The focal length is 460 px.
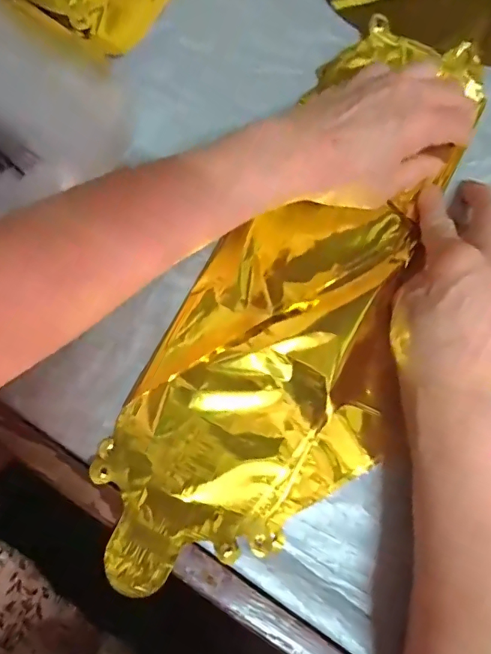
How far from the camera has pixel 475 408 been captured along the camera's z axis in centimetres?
27.7

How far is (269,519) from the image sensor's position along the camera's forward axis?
298mm

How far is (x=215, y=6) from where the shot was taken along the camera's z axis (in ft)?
1.269

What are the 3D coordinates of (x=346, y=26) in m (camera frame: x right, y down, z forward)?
(0.081, -0.248, 0.394)

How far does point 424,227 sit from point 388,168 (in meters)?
0.050

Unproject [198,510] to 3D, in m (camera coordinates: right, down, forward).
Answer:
(-0.030, 0.117, 0.289)

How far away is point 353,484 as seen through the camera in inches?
12.23

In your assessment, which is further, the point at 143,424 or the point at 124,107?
the point at 124,107

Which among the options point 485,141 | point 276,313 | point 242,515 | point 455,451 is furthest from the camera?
point 485,141

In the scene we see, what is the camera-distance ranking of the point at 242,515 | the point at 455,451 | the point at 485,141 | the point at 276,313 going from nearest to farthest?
the point at 455,451 → the point at 242,515 → the point at 276,313 → the point at 485,141

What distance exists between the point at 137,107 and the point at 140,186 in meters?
0.132

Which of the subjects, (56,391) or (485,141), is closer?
(56,391)

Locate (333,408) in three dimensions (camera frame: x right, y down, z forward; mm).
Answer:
(59, 56, 317)

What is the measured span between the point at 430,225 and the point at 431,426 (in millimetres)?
141

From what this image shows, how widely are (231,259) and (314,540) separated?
7.85 inches

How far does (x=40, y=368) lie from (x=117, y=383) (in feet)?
0.171

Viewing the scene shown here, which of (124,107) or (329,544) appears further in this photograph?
(124,107)

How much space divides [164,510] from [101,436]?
62mm

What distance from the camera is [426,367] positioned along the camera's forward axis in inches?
11.41

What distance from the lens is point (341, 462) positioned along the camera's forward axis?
0.312m

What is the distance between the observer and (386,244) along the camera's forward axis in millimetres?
355

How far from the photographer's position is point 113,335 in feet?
1.032

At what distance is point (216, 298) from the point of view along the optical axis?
327 millimetres
